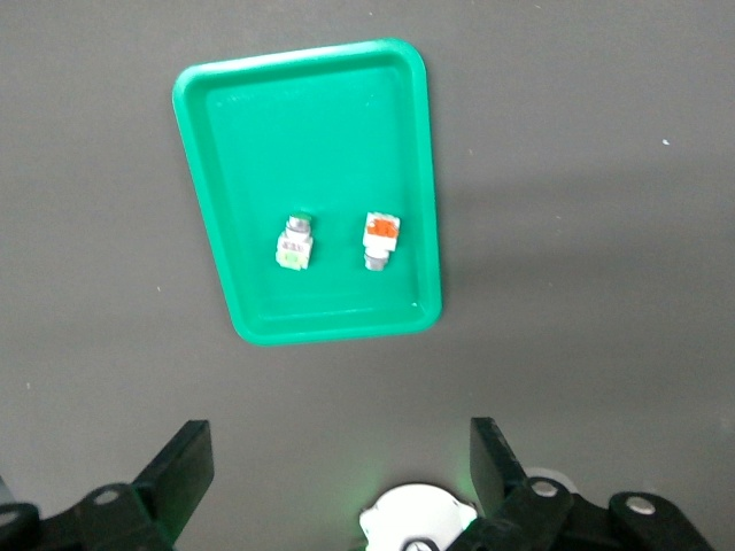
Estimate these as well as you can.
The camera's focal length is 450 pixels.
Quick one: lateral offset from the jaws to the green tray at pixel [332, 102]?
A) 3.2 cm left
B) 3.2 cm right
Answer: A
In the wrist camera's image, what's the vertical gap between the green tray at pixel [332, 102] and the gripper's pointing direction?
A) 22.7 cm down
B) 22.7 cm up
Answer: B
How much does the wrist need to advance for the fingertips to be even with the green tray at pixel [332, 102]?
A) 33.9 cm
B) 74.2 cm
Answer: A
